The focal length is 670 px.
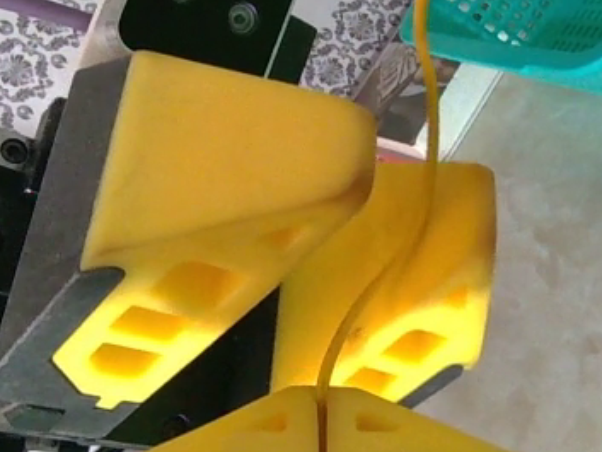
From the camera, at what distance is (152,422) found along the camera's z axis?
141 millimetres

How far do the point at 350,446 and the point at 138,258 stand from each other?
0.034m

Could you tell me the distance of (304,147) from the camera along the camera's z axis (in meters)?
0.086

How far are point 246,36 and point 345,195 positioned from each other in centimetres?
10.1

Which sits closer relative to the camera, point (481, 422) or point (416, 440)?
point (416, 440)

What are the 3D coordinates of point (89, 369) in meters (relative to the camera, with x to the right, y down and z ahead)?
(-0.032, 0.022, 0.106)

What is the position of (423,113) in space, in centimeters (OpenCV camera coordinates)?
(10.5, -9.6, 56.7)

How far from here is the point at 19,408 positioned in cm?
11.6

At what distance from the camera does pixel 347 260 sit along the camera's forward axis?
0.126 m

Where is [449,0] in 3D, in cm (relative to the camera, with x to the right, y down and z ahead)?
(11.9, -18.1, 52.4)

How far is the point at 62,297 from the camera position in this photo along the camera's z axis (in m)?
0.089

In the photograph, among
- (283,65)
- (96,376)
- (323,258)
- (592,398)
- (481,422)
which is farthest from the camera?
(481,422)

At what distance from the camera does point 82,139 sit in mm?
100

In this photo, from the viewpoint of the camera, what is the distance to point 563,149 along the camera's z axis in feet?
1.518

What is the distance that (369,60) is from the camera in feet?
2.421

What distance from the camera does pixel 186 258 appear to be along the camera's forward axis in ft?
0.285

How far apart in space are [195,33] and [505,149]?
39.8 cm

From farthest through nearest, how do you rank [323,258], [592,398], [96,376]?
[592,398] → [323,258] → [96,376]

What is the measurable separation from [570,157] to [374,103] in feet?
0.818

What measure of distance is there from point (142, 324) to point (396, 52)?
62.7 cm

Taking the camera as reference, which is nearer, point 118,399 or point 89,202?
point 89,202

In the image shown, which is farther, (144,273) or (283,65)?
(283,65)

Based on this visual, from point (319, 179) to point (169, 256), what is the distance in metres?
0.021
